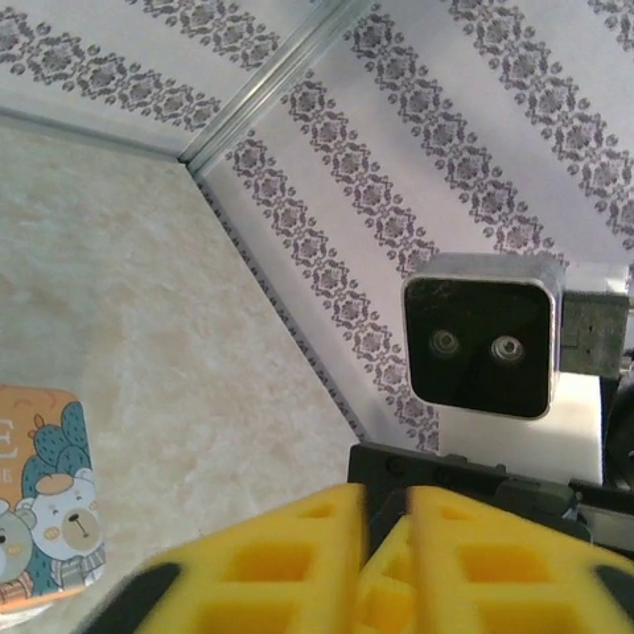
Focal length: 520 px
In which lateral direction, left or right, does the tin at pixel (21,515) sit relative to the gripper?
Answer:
left
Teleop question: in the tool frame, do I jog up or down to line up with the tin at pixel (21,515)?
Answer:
down
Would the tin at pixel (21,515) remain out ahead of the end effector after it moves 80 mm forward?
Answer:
yep
